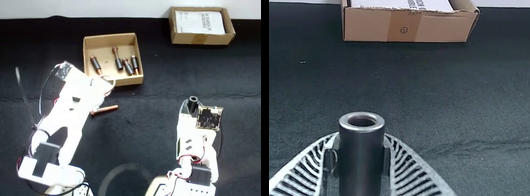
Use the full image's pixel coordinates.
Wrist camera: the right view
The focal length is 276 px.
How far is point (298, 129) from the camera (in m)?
0.279
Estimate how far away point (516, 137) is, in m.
0.295
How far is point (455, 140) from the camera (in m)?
0.286
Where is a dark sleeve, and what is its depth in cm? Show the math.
Pixel: (361, 165)
Opposite edges: (337, 157), (384, 159)
Size in the image = √((384 - 337)² + (159 - 157)²) = 47 px
True size ≈ 2.1 cm
Distance = focal length × true size / size in the image = 276 × 2.1 / 47 = 12.3 cm
